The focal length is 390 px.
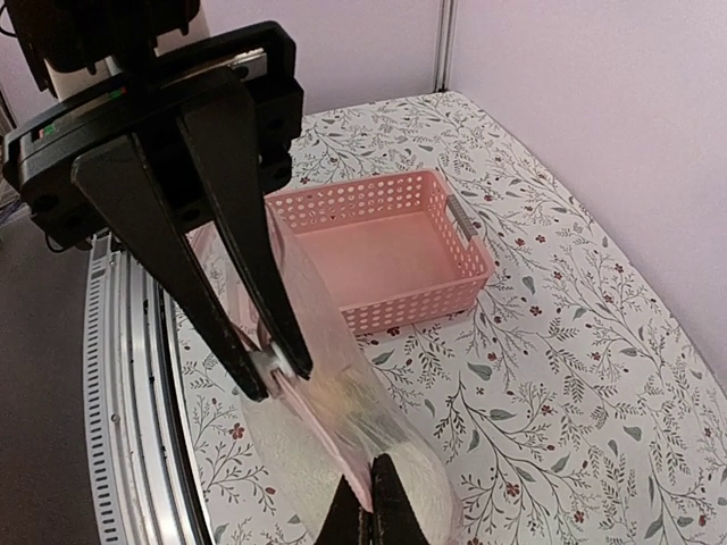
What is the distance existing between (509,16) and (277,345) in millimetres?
809

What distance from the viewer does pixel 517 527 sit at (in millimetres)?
327

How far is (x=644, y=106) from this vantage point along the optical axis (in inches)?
17.32

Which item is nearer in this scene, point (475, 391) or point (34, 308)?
point (475, 391)

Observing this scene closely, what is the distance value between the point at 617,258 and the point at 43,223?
696mm

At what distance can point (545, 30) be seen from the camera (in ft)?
1.834

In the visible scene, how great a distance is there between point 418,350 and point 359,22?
2.333ft

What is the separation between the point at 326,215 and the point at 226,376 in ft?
0.891

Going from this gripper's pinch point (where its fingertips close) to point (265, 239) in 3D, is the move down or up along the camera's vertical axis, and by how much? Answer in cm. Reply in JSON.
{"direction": "up", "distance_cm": 6.0}

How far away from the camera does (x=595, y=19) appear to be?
1.485 feet

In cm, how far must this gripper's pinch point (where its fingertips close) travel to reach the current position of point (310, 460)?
32.1

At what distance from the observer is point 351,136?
2.471 feet

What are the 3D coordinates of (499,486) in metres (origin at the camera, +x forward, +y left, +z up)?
(0.357, -0.145, -0.235)

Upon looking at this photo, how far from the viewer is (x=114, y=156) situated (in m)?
0.080

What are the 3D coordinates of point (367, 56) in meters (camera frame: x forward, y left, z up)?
(0.816, -0.006, 0.502)

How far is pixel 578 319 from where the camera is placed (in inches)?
19.09

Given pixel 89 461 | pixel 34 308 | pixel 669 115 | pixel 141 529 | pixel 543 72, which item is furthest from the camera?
pixel 543 72

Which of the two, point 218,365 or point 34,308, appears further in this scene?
point 34,308

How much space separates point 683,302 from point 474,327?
1.198 feet

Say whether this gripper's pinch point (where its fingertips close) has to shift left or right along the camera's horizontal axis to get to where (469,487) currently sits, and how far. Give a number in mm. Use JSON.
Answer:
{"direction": "right", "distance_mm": 111}

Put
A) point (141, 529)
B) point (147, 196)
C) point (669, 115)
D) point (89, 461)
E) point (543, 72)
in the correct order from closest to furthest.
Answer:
point (147, 196)
point (141, 529)
point (89, 461)
point (669, 115)
point (543, 72)

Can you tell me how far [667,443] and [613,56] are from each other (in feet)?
1.862

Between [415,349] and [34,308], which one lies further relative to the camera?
[34,308]

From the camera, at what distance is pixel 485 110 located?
82.2 cm

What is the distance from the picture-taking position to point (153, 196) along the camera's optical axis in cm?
8.5

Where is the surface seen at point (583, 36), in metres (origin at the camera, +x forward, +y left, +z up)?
(0.492, -0.363, 0.387)

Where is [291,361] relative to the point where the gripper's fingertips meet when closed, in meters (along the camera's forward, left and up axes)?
(0.005, 0.021, 0.028)
